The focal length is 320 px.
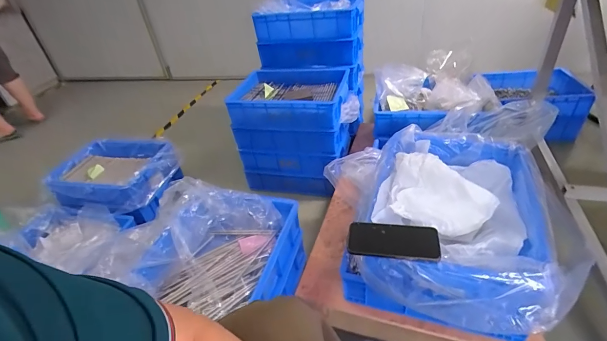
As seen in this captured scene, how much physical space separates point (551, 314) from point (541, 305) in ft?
0.06

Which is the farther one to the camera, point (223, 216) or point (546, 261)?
point (223, 216)

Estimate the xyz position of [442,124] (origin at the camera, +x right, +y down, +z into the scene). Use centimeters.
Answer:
(43.7, -14.4, 101.5)

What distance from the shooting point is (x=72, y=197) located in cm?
124.5

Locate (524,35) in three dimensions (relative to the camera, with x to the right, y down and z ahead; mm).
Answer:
(1106, -674, 1613)

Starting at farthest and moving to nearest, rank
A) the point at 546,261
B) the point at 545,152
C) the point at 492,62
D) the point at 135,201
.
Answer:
the point at 492,62 → the point at 135,201 → the point at 545,152 → the point at 546,261

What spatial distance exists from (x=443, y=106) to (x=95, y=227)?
133.9 cm

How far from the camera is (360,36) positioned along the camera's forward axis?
1.25m

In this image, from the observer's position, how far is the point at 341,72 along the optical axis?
119.5cm

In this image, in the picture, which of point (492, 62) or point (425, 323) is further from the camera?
point (492, 62)

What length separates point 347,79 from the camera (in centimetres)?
117.0

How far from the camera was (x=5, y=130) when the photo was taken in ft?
6.96

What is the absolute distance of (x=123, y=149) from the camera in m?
1.50

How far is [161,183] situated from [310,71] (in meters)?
0.74

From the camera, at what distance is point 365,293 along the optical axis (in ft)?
2.54

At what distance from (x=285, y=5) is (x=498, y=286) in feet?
3.93

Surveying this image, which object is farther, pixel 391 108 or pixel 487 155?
pixel 391 108

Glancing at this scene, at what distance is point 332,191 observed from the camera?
122.2 centimetres

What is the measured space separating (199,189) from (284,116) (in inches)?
15.71

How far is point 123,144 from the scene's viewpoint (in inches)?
59.03

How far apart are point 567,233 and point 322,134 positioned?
2.270 ft

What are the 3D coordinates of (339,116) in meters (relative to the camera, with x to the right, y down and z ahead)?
(0.121, -0.184, 1.091)

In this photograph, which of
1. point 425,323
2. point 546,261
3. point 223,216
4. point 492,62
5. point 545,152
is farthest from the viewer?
point 492,62
